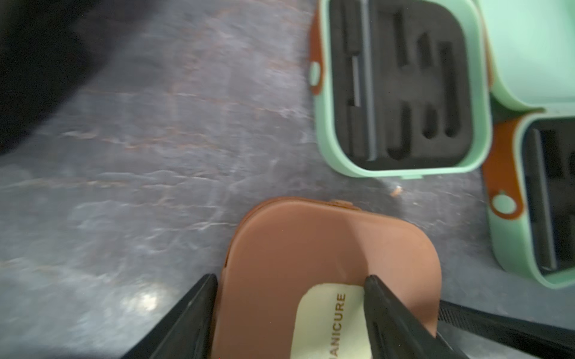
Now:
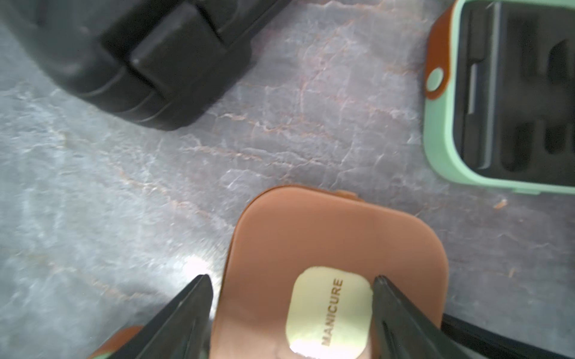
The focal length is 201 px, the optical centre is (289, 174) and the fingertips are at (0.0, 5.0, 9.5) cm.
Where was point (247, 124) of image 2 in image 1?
[100, 142]
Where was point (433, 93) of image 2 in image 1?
[316, 89]
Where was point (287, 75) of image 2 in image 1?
[149, 77]
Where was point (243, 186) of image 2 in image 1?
[104, 222]
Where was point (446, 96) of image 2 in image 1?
[324, 92]
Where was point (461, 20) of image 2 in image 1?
[330, 12]
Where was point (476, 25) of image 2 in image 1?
[349, 16]
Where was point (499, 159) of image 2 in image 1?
[385, 149]
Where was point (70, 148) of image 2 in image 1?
out of view
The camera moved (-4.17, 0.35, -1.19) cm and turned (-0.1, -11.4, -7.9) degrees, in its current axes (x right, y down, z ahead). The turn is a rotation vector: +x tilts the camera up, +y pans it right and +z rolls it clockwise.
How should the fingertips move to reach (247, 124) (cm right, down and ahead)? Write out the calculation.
In image 1: (100, 142)
Lens distortion: small
Corrected for the turn = (100, 142) rotated by (0.1, 11.4, 7.9) degrees = (169, 127)
Shift in x = 169 - 247 = -78 px
Pixels from centre = 169 - 289 = -120 px
Depth = (focal length × move right - pixels from centre × move ahead) / shift = (201 × (-4.17) - (-120) × (-1.19)) / (-78) = (-838.17 - 142.8) / (-78) = -980.97 / (-78) = 12.6 cm
Right of the camera = (x - centre x) × depth / focal length = (247 - 289) × 12.6 / 201 = -2.6 cm
Down from the camera = (y - centre y) × depth / focal length = (124 - 174) × 12.6 / 201 = -3.1 cm
Offset = (right, down, depth) - fingertips = (-2.6, -3.1, 12.6) - (0.0, 5.0, 9.5) = (-2.6, -8.1, 3.1) cm
Would closing now pinch that exact spot? no
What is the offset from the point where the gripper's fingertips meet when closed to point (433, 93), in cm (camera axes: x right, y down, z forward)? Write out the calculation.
In image 1: (316, 89)
Lens distortion: small
Corrected for the turn = (316, 89) rotated by (0.1, 11.4, 7.9) degrees = (371, 92)
Shift in x = 371 - 433 = -62 px
Pixels from centre = 371 - 289 = 82 px
Depth = (focal length × move right - pixels from centre × move ahead) / shift = (201 × (-4.17) - 82 × (-1.19)) / (-62) = (-838.17 - (-97.58)) / (-62) = -740.59 / (-62) = 11.9 cm
Right of the camera ≈ 8.6 cm
Down from the camera ≈ -4.5 cm
Offset = (right, down, depth) - fingertips = (8.6, -4.5, 11.9) - (0.0, 5.0, 9.5) = (8.6, -9.5, 2.4) cm
Would closing now pinch that exact spot? no
